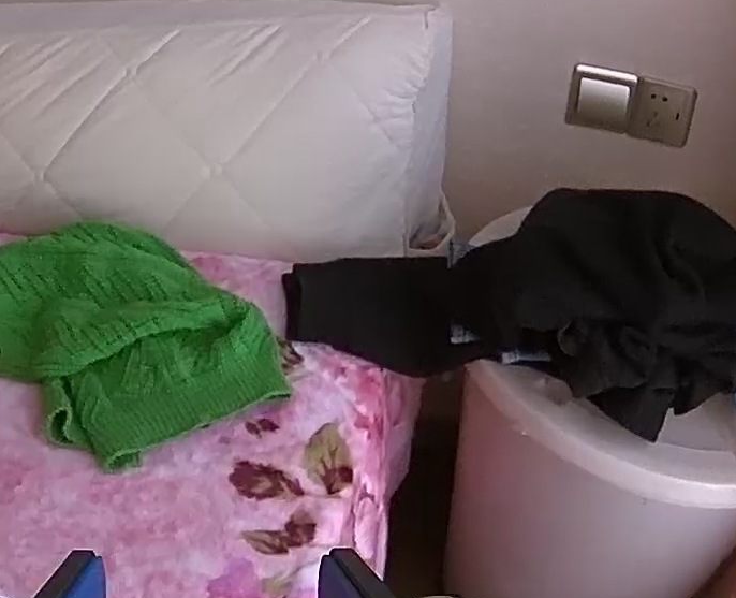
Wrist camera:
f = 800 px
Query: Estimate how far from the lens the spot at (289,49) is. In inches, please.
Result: That's 35.0 in.
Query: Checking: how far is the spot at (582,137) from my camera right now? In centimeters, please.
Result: Maybe 107.7 cm.
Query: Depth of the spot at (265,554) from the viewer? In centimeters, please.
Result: Its depth is about 63.2 cm.
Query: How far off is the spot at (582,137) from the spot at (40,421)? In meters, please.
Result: ~0.789 m
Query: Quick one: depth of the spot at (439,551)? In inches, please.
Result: Close to 48.8 in.
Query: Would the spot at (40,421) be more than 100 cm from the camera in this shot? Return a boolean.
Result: False
